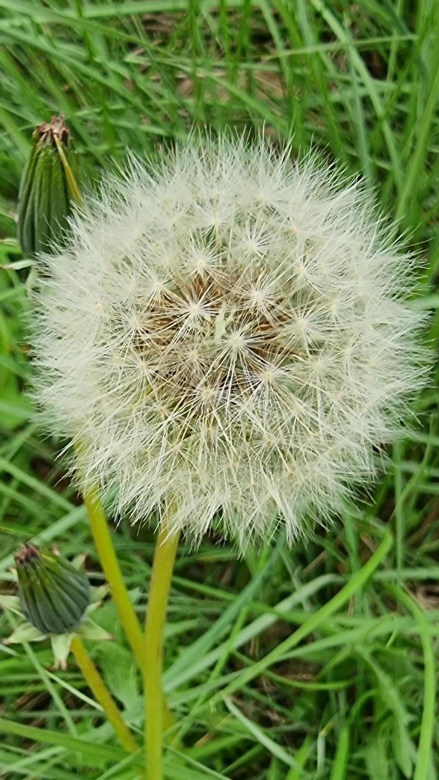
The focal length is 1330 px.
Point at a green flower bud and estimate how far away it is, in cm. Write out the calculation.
Location: (44, 189)
Edge pixels: (32, 256), (55, 117)
Span in the image = sqrt((55 - 32)^2 + (256 - 117)^2) = 141 px
Real span ≈ 1.8 cm
Depth = focal length * real span / span in the image = 1330 * 1.8 / 141 = 17.0 cm
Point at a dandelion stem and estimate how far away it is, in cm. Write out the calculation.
Location: (118, 585)
Edge pixels: (86, 491), (165, 727)
Span in the image = sqrt((165 - 86)^2 + (727 - 491)^2) = 249 px
Real span ≈ 3.4 cm
Depth = focal length * real span / span in the image = 1330 * 3.4 / 249 = 18.2 cm
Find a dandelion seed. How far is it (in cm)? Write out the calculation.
Location: (228, 341)
Edge pixels: (228, 141), (241, 543)
Span in the image = sqrt((241 - 228)^2 + (543 - 141)^2) = 402 px
Real span ≈ 5.3 cm
Depth = focal length * real span / span in the image = 1330 * 5.3 / 402 = 17.5 cm
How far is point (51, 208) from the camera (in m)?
0.17
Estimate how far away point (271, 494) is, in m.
0.17
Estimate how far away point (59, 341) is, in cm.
18.1
